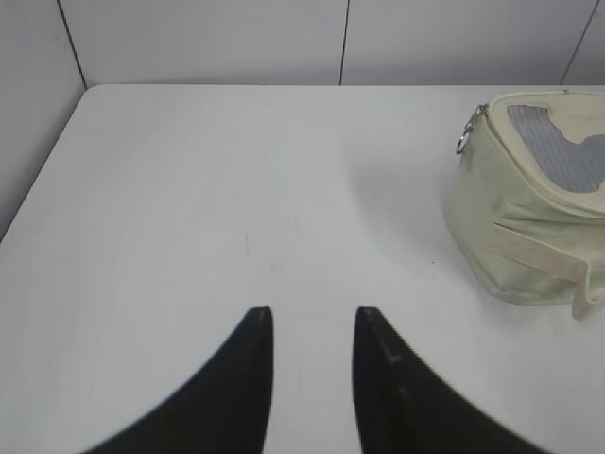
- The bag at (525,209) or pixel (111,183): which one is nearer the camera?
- the bag at (525,209)
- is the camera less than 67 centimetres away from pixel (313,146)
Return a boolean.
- true
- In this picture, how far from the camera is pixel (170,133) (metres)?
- 0.536 metres
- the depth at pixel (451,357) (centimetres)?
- 35.1 centimetres
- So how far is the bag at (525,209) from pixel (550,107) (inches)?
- 4.0 inches
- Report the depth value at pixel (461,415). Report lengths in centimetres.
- 7.2 centimetres
